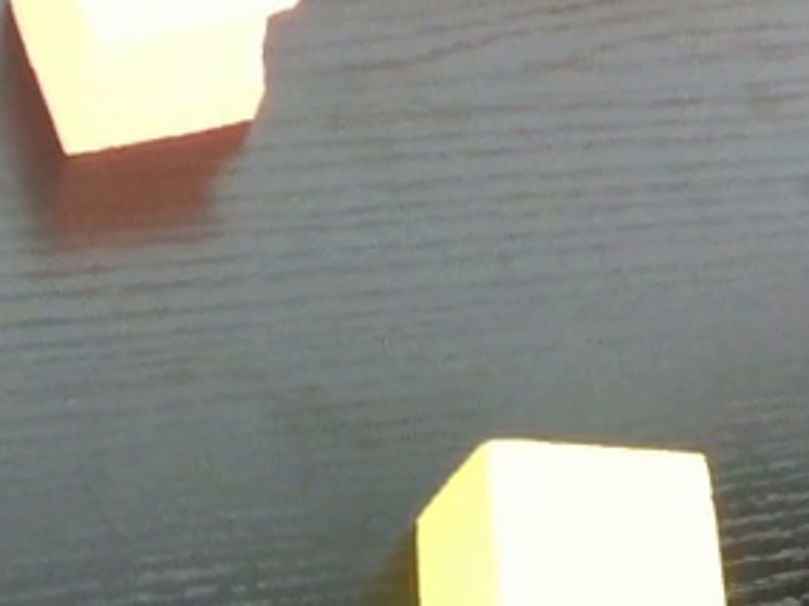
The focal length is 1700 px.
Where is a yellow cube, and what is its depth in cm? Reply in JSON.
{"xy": [569, 573], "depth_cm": 25.6}
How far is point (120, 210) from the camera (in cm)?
30.8
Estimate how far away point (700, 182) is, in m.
0.339
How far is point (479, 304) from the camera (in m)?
0.316
